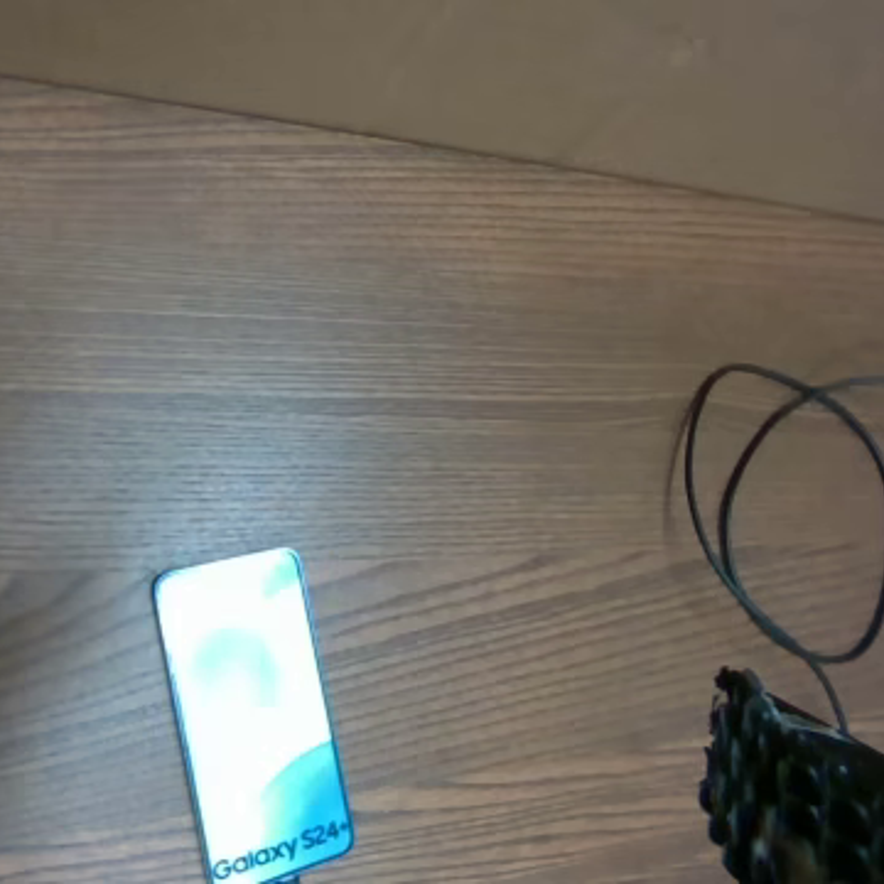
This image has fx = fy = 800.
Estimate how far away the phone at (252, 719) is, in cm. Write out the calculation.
Physical size ≈ 7.5 cm
Endpoints: (179, 734), (326, 705)
Size in the image = √((326 − 179)² + (734 − 705)²) = 150 px
Depth = focal length × physical size ÷ size in the image = 800 × 7.5 ÷ 150 = 40.0 cm
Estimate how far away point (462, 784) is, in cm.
44.2
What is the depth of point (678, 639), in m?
0.51
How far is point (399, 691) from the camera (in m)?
0.44
